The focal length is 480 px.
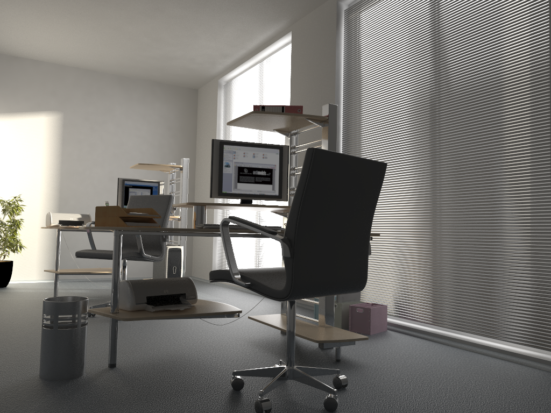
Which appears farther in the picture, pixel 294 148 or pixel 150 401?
pixel 294 148

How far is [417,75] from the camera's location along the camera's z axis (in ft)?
12.0

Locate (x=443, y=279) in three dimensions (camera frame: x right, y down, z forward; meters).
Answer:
(1.18, 0.51, 3.37)

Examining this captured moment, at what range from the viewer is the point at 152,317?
242 cm

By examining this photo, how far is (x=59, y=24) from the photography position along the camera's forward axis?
5.32 m

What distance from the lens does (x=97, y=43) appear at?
5827mm

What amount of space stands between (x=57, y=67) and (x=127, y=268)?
2.97 m

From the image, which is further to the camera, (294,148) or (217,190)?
(294,148)

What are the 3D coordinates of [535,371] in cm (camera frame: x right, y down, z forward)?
(141, 90, 259)

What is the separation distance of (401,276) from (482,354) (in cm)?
90

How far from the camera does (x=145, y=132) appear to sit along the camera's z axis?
7.16 meters

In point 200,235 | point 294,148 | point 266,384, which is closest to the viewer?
point 266,384

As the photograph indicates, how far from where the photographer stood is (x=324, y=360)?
2723mm

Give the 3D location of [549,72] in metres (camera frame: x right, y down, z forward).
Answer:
(1.59, -0.78, 2.78)

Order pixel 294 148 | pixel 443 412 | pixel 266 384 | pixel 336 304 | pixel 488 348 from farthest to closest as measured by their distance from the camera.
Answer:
1. pixel 336 304
2. pixel 294 148
3. pixel 488 348
4. pixel 266 384
5. pixel 443 412

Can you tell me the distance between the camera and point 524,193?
2.87 meters

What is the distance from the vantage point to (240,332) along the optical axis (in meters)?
3.43

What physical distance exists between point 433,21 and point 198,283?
4.54 m

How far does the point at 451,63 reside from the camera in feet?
11.1

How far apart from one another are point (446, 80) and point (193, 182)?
484cm

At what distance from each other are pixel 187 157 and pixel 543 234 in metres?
5.64

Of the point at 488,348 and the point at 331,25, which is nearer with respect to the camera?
the point at 488,348

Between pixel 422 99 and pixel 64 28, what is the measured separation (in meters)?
4.14
